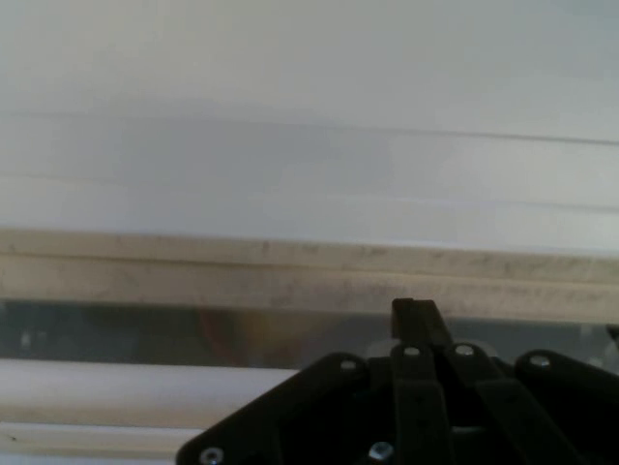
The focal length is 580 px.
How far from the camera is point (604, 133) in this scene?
0.792ft

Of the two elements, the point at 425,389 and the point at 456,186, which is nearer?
the point at 425,389

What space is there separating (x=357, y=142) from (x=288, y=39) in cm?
6.5

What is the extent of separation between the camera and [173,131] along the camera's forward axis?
22.7 cm

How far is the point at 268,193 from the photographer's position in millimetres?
214

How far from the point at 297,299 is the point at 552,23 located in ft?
0.581

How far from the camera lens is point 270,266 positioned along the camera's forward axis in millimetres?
214

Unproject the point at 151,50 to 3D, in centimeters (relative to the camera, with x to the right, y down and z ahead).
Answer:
(-6.8, -7.7, 25.2)

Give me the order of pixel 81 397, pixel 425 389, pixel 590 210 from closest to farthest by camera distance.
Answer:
pixel 425 389, pixel 81 397, pixel 590 210

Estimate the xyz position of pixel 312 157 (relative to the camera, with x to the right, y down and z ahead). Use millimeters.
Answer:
(1, -29, 225)

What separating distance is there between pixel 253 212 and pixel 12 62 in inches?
4.88

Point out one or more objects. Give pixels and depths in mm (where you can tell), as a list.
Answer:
- pale handle bar (116, 393): 187 mm
- door (145, 335)
- oven (309, 175): 220 mm

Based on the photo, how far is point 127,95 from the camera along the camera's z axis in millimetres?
236

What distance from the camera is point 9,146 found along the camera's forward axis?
217 millimetres

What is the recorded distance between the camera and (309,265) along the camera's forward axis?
0.702ft

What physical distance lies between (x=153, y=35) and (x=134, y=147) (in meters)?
0.064

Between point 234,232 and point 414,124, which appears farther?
point 414,124

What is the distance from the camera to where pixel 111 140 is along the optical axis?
22.2cm
